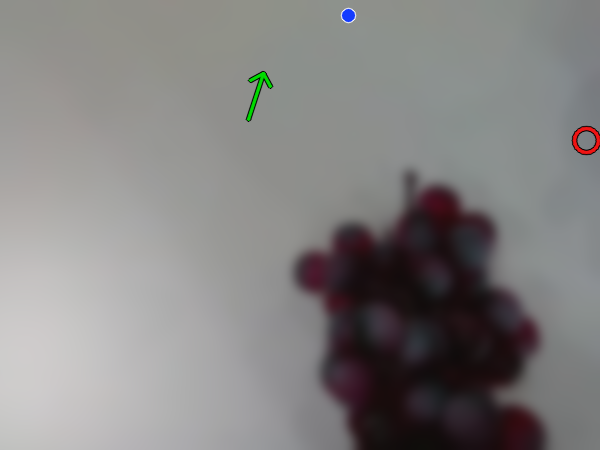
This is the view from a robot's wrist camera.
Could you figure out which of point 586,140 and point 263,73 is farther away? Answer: point 263,73
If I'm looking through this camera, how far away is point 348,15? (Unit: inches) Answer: ~10.1 inches
